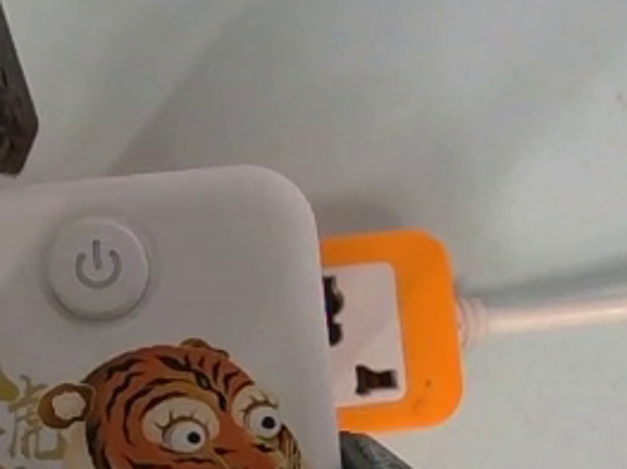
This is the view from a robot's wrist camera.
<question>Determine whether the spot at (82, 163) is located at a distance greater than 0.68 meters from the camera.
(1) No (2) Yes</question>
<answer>1</answer>
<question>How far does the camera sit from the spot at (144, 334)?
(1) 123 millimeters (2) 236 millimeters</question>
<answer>1</answer>
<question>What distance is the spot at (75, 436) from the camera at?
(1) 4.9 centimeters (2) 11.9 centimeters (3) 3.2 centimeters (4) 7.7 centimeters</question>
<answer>2</answer>
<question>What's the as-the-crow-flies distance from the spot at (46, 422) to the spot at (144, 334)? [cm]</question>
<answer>1.6 centimeters</answer>
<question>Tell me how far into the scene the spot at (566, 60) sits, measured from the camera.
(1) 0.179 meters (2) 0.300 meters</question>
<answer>2</answer>
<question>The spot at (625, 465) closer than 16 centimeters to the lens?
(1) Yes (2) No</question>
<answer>2</answer>
